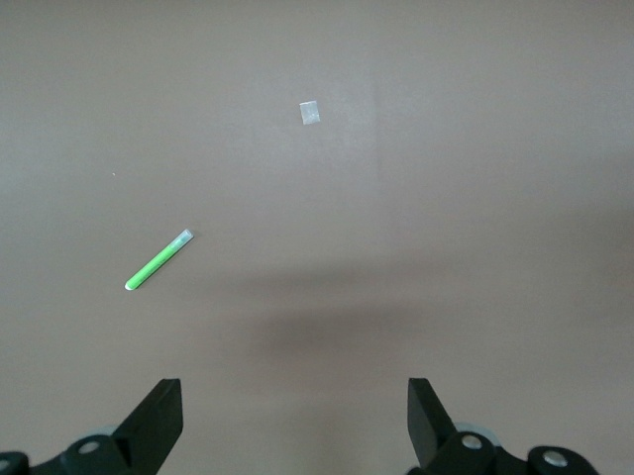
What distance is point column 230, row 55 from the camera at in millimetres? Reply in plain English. Measured from the camera, point column 230, row 55 is 536 mm away.
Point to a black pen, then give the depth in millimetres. I don't see the black pen anywhere in the frame.
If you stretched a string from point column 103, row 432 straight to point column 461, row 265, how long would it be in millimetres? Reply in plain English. Point column 461, row 265 lies at a distance from point column 103, row 432 of about 636 mm.
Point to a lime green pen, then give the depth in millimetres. column 157, row 261, 580 mm
